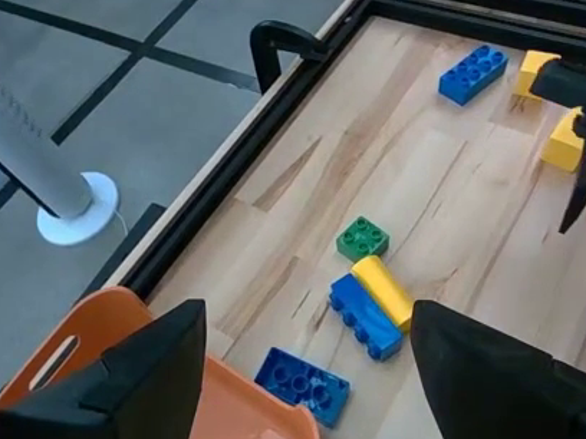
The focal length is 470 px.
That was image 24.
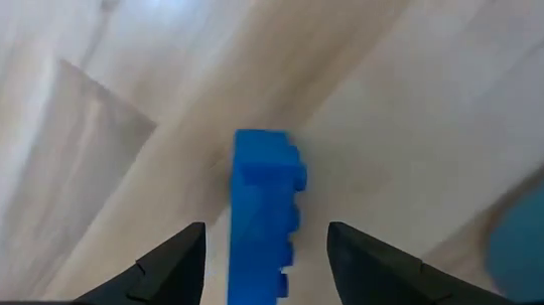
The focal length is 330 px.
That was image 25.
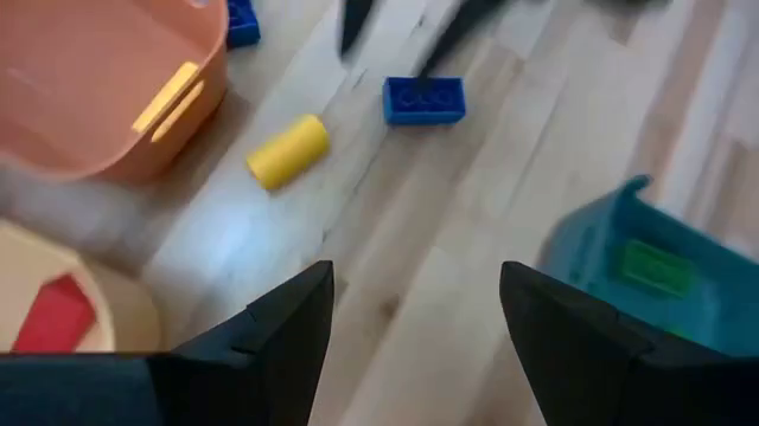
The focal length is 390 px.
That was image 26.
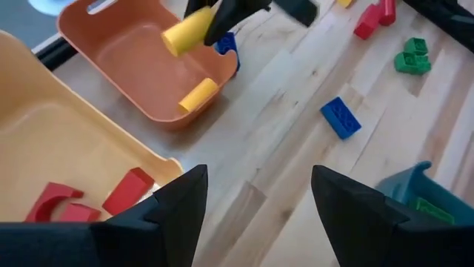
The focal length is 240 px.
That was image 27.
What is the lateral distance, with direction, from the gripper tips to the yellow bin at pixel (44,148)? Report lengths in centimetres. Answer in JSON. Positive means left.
{"left_cm": 26.3}

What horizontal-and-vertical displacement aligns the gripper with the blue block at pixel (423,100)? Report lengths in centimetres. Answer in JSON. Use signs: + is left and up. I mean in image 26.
{"left_cm": -2.2, "up_cm": 3.7}

